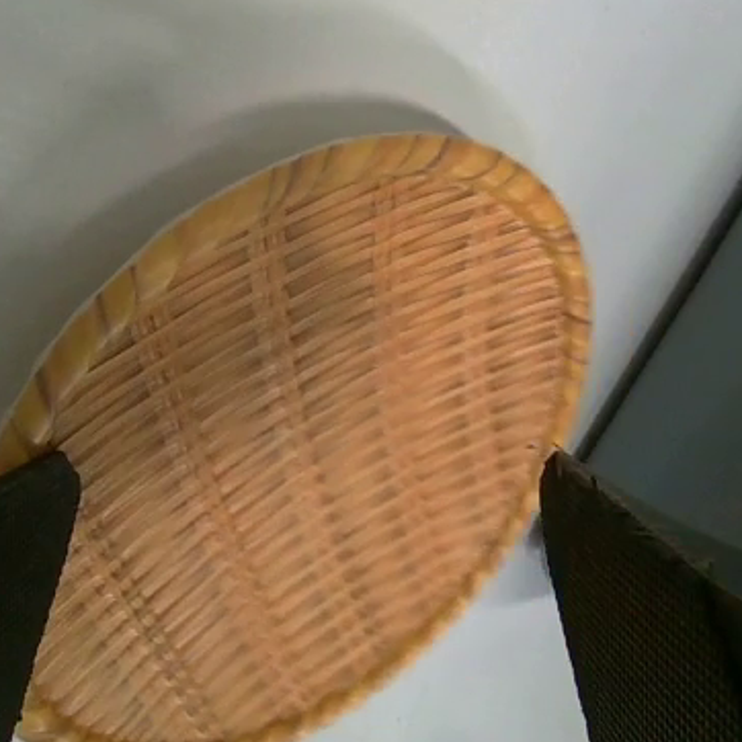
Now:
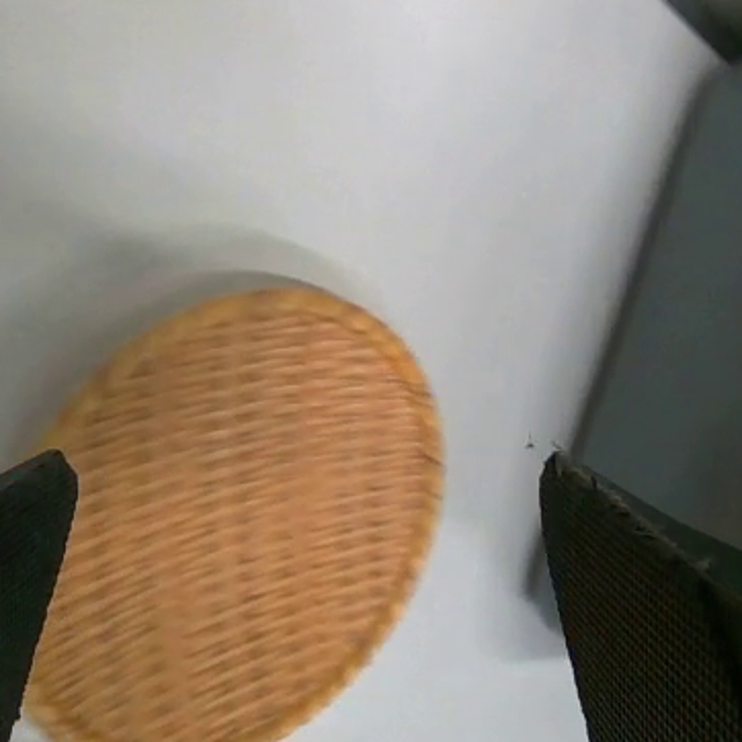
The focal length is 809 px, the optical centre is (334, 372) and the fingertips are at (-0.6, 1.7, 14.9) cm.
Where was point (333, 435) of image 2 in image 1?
[444, 361]
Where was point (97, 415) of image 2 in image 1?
[117, 339]
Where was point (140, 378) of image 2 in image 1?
[183, 280]
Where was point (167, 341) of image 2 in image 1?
[238, 223]
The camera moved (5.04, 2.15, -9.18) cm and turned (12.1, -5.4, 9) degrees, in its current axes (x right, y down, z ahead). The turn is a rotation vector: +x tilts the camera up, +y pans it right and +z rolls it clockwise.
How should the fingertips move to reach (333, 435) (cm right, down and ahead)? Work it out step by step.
In image 1: (444, 361)
Lens distortion: small
With the camera's turn undone = (444, 361) rotated by (-12.1, 5.4, -9) degrees = (536, 511)
Parallax in x = 536 − 333 = 203 px
Pixels from centre = 536 − 334 = 202 px
Depth = (focal length × move right − pixels from centre × move ahead) ÷ parallax = (809 × 5.04 − 202 × (-9.18)) ÷ 203 = (4077.36 − (-1854.36)) ÷ 203 = 5931.72 ÷ 203 = 29.2 cm
Right of the camera = (x − centre x) × depth ÷ focal length = (333 − 334) × 29.2 ÷ 809 = 0.0 cm
Down from the camera = (y − centre y) × depth ÷ focal length = (435 − 372) × 29.2 ÷ 809 = 2.3 cm
Offset = (right, down, depth) − fingertips = (0.0, 2.3, 29.2) − (-0.6, 1.7, 14.9) = (0.6, 0.6, 14.3) cm
Between the fingers? no
